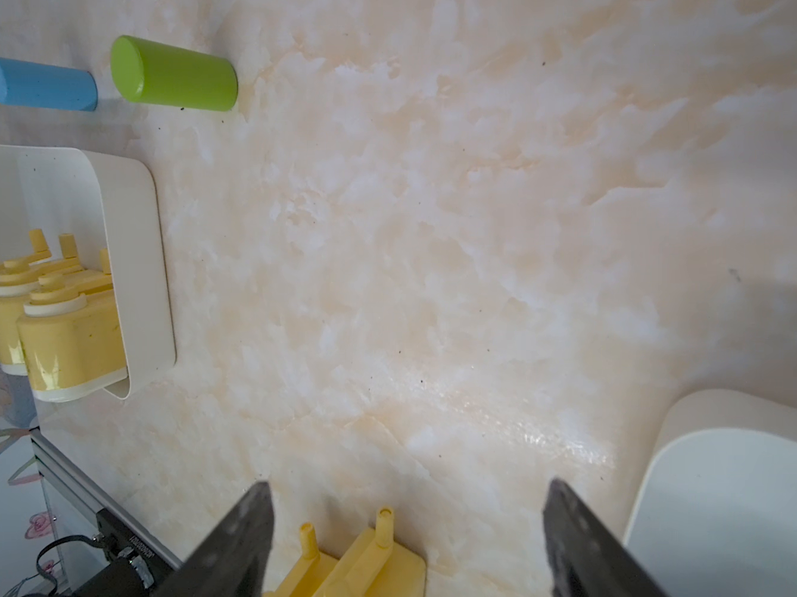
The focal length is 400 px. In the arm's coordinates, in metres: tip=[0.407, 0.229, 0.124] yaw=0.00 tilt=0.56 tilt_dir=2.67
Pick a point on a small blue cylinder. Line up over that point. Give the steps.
Small blue cylinder: pixel (22, 83)
Spot straight below the gripper: (525, 350)
Offset right in the picture ≈ -0.351 m
Offset up in the picture ≈ 0.137 m
Picture right, in the arm's axes = (cos(yaw), sin(yaw)) = (cos(0.00), sin(0.00)) = (1.000, 0.000)
Picture up, in the arm's axes = (-sin(yaw), cos(yaw)) = (0.000, 1.000)
Move = offset right · picture right + offset up · picture up = -0.351 · (1.000, 0.000) + 0.137 · (0.000, 1.000) = (-0.351, 0.137) m
New position = tip + move = (0.407, 0.229) + (-0.351, 0.137) = (0.056, 0.366) m
Distance to move = √((-0.351)² + 0.137²) = 0.377 m
Lined up already (within 0.02 m)? 0.377 ≥ 0.02, so no
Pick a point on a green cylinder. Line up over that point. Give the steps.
Green cylinder: pixel (168, 75)
Spot straight below the gripper: (525, 350)
Offset right in the picture ≈ -0.183 m
Offset up in the picture ≈ 0.123 m
Picture right, in the arm's axes = (cos(yaw), sin(yaw)) = (cos(0.00), sin(0.00)) = (1.000, 0.000)
Picture up, in the arm's axes = (-sin(yaw), cos(yaw)) = (0.000, 1.000)
Move = offset right · picture right + offset up · picture up = -0.183 · (1.000, 0.000) + 0.123 · (0.000, 1.000) = (-0.183, 0.123) m
New position = tip + move = (0.407, 0.229) + (-0.183, 0.123) = (0.224, 0.352) m
Distance to move = √((-0.183)² + 0.123²) = 0.220 m
Lined up already (within 0.02 m)? 0.220 ≥ 0.02, so no
